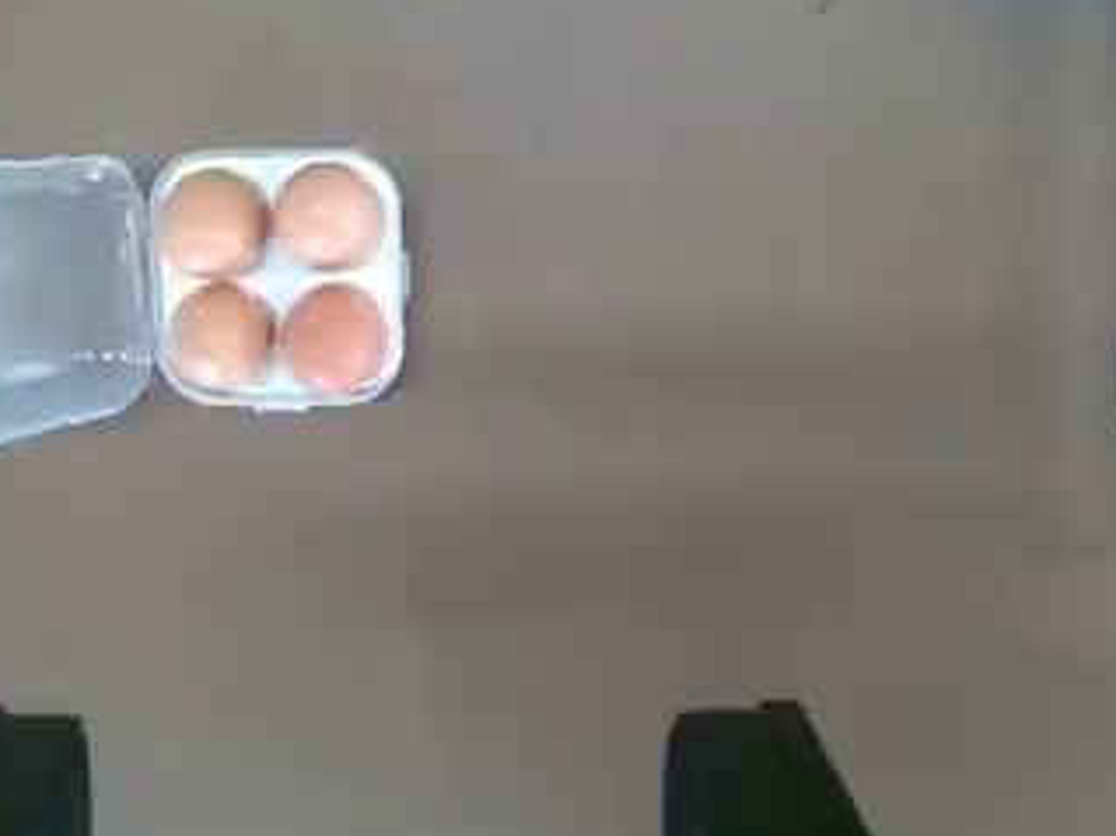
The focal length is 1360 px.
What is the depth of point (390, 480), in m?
0.587
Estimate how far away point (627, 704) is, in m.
0.595
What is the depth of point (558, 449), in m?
0.581
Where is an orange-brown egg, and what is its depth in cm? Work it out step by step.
Pixel: (218, 208)
Edges: (162, 222), (264, 222)
Size in the image = 264 - 162 = 102 px
Actual size ≈ 3.9 cm
Depth = focal length · actual size / size in the image = 1360 · 3.9 / 102 = 52.0 cm
